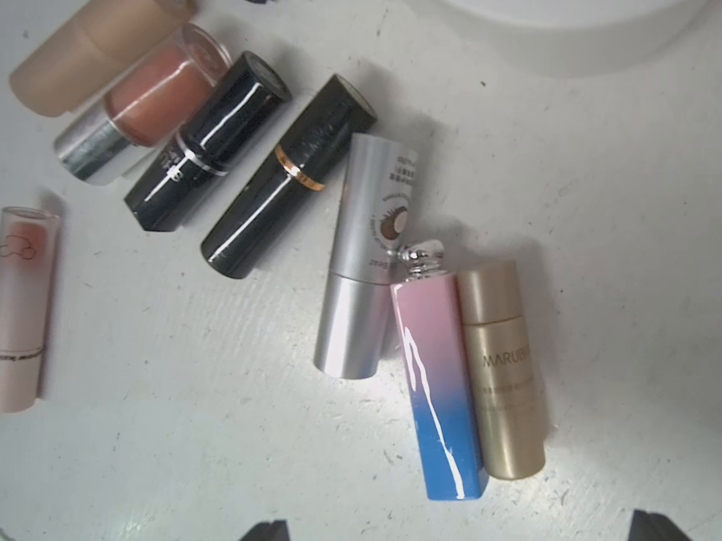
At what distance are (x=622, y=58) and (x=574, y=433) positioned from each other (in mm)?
113

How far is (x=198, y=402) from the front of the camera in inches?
8.03

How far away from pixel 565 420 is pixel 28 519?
11.11 inches

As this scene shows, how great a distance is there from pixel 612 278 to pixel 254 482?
16.6 cm

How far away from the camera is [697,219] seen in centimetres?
11.6

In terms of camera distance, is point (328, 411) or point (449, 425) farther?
point (328, 411)

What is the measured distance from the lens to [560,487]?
138mm

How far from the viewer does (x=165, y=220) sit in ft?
0.616

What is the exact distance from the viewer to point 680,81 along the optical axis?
0.117m

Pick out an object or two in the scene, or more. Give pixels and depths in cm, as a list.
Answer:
- pale pink lipstick (20, 310): 22.5 cm

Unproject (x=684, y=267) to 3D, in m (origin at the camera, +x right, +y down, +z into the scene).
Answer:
(0.099, -0.001, 0.118)

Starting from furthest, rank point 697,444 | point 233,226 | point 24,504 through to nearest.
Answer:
point 24,504 → point 233,226 → point 697,444

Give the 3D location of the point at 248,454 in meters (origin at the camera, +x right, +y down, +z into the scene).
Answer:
(-0.047, 0.075, 0.195)

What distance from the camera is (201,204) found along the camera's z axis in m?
0.195

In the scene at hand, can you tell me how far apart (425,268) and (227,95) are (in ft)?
0.299

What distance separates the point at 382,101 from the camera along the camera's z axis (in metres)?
0.158

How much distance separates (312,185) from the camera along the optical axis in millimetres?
160

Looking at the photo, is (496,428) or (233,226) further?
(233,226)
